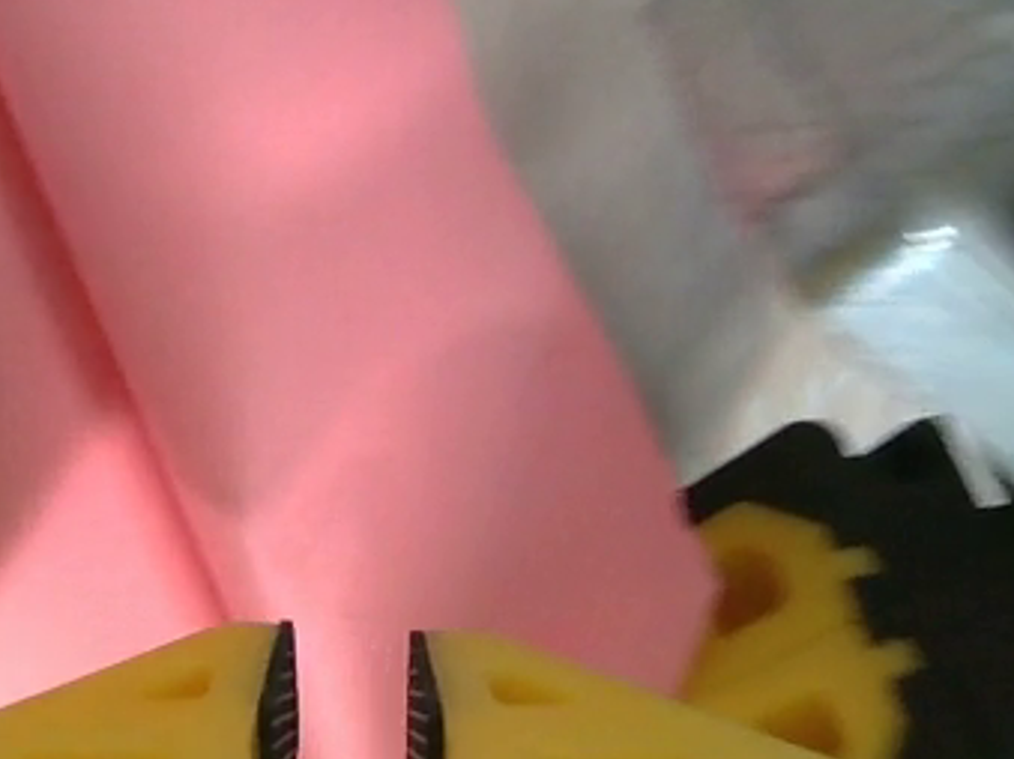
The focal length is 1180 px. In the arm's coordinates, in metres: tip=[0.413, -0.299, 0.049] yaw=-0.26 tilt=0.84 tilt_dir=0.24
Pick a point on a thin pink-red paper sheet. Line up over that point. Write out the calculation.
Thin pink-red paper sheet: at (97, 258)
Going straight down, the gripper lands at: (139, 583)
Error right in the image: about -0.006 m
Error up in the image: about 0.033 m
Image right, in the arm's axes = (cos(yaw), sin(yaw)) = (cos(-0.26), sin(-0.26)) = (0.966, -0.257)
Image up, in the arm's axes = (-sin(yaw), cos(yaw)) = (0.257, 0.966)
Move = error right * image right + error up * image up = -0.006 * (0.966, -0.257) + 0.033 * (0.257, 0.966) = (0.003, 0.033) m
Goal = tip + move = (0.413, -0.299) + (0.003, 0.033) = (0.416, -0.266) m
Length of the move = sqrt(0.003^2 + 0.033^2) = 0.033 m
Lined up before the move (within 0.02 m)? 0.033 >= 0.02, so no
